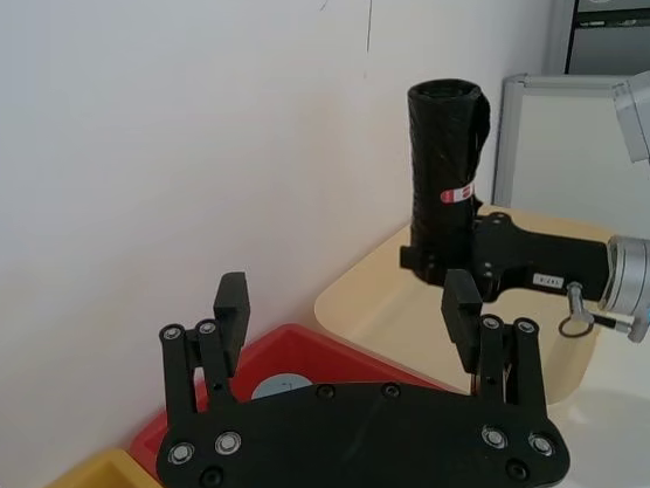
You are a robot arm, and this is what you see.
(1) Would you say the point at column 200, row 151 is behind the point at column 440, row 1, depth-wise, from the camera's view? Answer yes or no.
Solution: no
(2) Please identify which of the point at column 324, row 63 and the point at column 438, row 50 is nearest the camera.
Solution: the point at column 324, row 63
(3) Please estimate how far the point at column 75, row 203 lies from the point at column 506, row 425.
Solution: ~10.5 in
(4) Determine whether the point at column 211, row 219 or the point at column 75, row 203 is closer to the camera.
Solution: the point at column 75, row 203
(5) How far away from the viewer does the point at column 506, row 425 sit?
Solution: ~4.3 in
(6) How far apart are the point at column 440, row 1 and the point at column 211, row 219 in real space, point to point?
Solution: ~16.8 in
